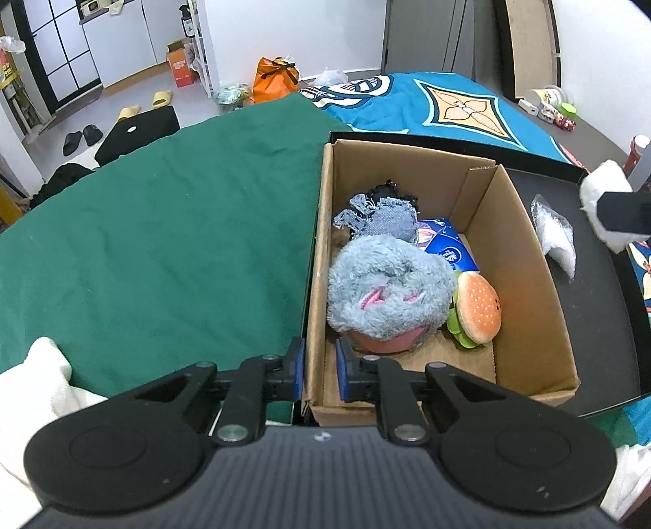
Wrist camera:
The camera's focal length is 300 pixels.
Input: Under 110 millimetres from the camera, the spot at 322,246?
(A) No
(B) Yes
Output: (A)
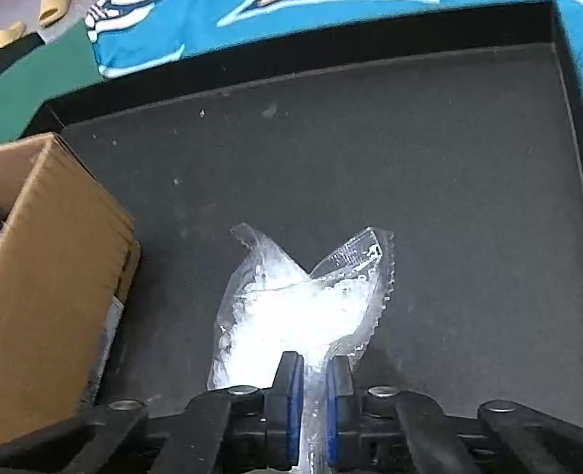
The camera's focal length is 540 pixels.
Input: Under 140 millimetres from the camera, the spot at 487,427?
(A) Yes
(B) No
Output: (A)
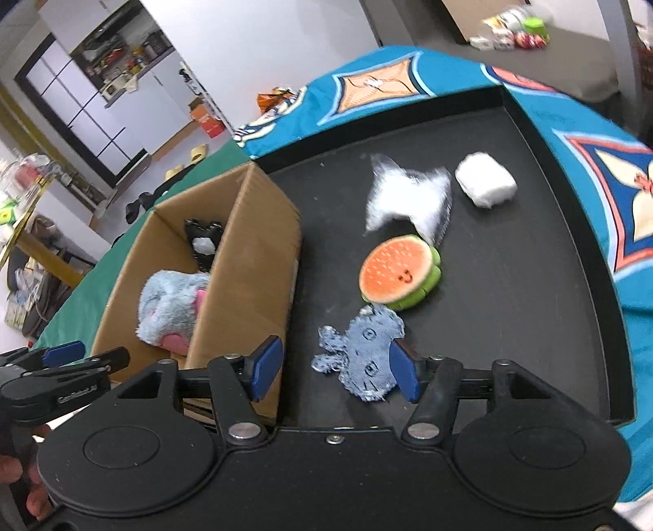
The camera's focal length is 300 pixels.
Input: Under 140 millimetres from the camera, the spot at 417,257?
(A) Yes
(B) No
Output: (B)
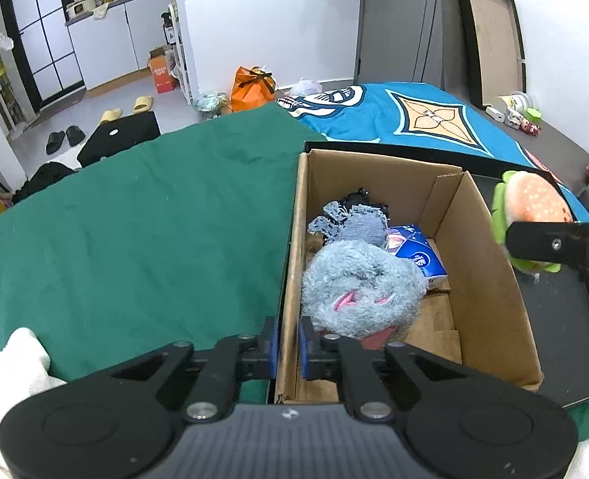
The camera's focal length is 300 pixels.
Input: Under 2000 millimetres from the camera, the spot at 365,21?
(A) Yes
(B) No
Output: (A)
